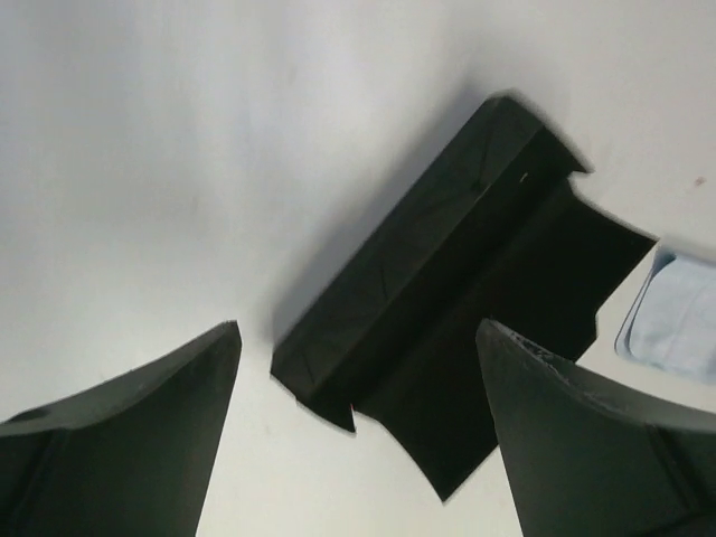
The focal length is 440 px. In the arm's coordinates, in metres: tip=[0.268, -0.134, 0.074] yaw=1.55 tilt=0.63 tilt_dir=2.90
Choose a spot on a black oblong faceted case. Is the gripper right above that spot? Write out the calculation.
Black oblong faceted case: at (490, 237)
Going straight down, the gripper lands at: (342, 288)
Offset right in the image ≈ 0.073 m
Offset up in the image ≈ 0.017 m
Image right, in the arm's axes = (cos(yaw), sin(yaw)) = (cos(1.55), sin(1.55)) = (0.021, 1.000)
Image up, in the arm's axes = (-sin(yaw), cos(yaw)) = (-1.000, 0.021)
Move = offset right × image right + offset up × image up = 0.073 × (0.021, 1.000) + 0.017 × (-1.000, 0.021) = (-0.015, 0.073) m
Goal = tip + move = (0.268, -0.134) + (-0.015, 0.073) = (0.253, -0.061) m
Distance to move = √((-0.015)² + 0.073²) = 0.075 m
Lined up (within 0.02 m)? 0.075 ≥ 0.02, so no
